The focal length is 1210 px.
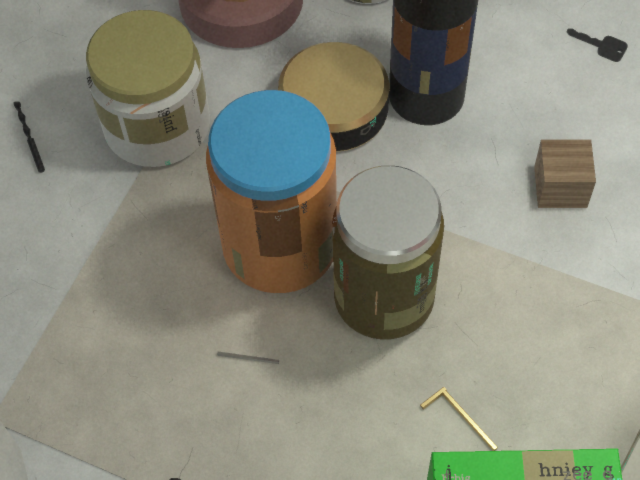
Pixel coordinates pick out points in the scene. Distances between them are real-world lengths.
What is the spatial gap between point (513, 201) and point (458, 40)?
131mm

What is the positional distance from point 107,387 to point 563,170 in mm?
359

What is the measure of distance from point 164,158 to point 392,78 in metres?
0.184

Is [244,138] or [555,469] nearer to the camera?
[555,469]

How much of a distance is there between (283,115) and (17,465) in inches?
11.16

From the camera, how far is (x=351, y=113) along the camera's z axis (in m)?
0.903

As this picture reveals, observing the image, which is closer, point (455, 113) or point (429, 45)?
point (429, 45)

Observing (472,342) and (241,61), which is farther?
(241,61)

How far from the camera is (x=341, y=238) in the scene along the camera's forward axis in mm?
765

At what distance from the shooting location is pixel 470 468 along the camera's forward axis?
0.618 metres

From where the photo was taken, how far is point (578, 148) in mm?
881

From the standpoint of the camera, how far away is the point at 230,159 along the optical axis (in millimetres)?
757

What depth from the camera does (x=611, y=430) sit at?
0.812m

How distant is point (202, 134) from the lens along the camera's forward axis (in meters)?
0.920

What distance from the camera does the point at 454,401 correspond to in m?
0.821

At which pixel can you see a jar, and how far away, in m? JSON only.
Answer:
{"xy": [273, 189], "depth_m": 0.747}

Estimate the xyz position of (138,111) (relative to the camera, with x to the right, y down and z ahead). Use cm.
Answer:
(-12.9, -9.1, 85.6)

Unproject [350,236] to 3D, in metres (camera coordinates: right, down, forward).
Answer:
(0.019, -0.002, 0.747)
